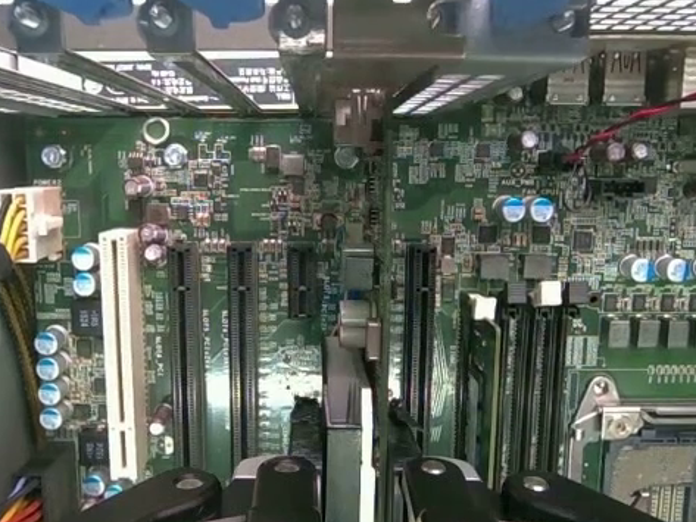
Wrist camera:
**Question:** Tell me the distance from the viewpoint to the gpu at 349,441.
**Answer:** ~131 mm

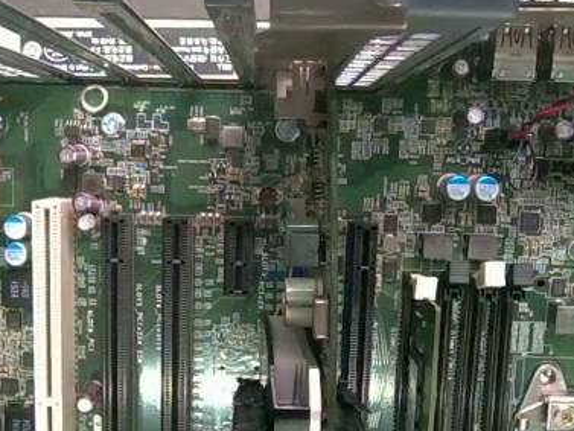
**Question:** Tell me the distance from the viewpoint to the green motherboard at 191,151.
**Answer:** ~202 mm

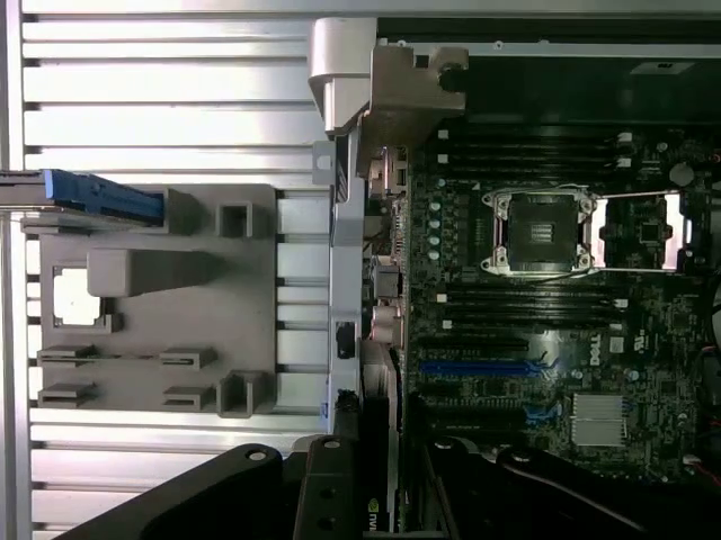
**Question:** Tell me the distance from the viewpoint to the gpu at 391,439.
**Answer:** ~129 mm

